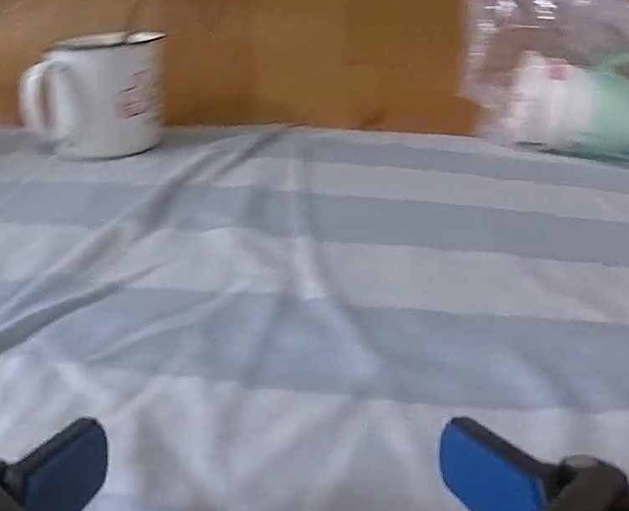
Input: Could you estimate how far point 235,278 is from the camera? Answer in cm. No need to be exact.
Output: approximately 29 cm
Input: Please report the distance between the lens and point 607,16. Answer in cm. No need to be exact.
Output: approximately 45 cm
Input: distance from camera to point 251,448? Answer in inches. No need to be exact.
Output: approximately 8 in
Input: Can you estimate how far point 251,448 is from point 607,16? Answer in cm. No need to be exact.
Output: approximately 45 cm
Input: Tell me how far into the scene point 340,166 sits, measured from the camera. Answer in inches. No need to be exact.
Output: approximately 17 in
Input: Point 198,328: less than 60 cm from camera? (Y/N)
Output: Y
